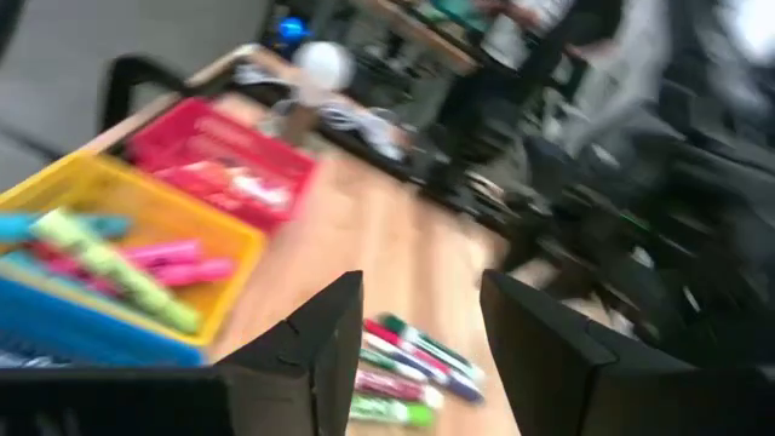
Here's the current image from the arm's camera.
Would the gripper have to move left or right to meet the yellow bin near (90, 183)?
Left.
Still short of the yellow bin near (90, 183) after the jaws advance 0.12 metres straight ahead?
Yes.
